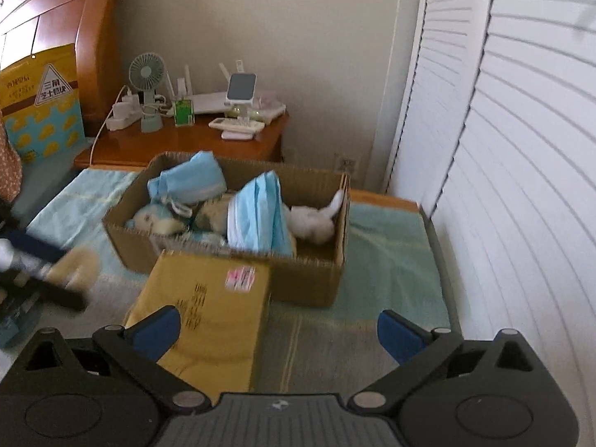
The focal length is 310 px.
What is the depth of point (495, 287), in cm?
22.3
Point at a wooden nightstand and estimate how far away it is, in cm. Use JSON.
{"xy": [131, 149], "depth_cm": 64.8}
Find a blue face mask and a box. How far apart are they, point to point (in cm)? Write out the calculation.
Blue face mask: at (257, 227), depth ≈ 25.9 cm
Box: at (307, 279), depth ≈ 25.0 cm
Difference in the image plane ≈ 6.0 cm
Depth difference = 25.9 − 25.0 = 0.9 cm
Distance = √(difference in the image plane² + depth difference²) = √(6.0² + 0.9²) = 6.1 cm
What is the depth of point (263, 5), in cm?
67.3
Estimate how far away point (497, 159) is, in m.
0.238
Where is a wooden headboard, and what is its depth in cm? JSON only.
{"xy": [65, 21], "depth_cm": 59.7}
